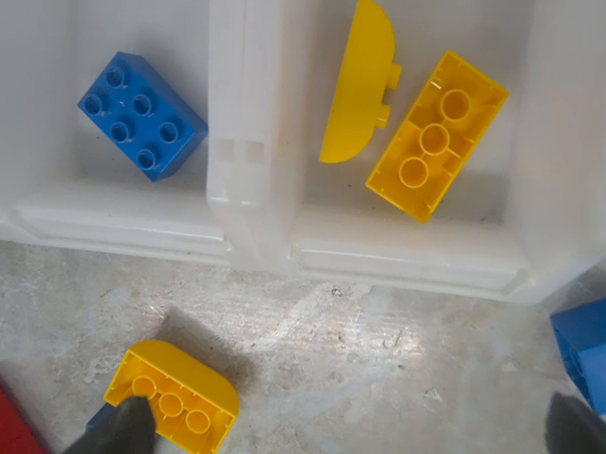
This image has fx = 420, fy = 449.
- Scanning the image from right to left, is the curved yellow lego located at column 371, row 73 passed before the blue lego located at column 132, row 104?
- Yes.
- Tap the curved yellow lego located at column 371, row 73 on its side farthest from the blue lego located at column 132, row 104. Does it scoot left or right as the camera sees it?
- Left.
